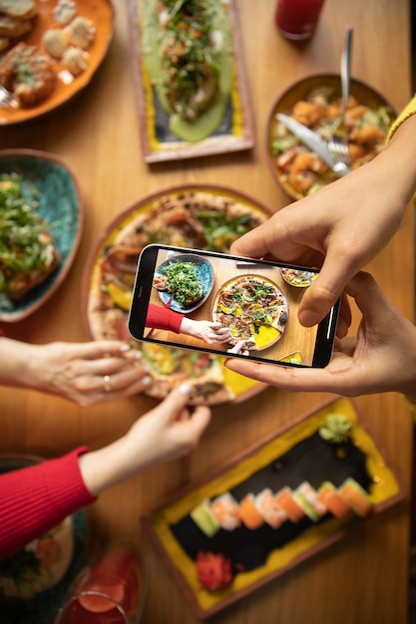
To grasp the metal knife, the gripper must open about 2.1 cm.
The breadth of the yellow wooden tray at pixel (245,471) is about 16.5 cm.
The overall length of the metal fork at pixel (340,125) works out to 18.7 cm.
Along the camera's viewing axis, the pizza at pixel (120,278) is 89.3 cm out.
The length of the pizza at pixel (120,278) is about 28.2 cm.
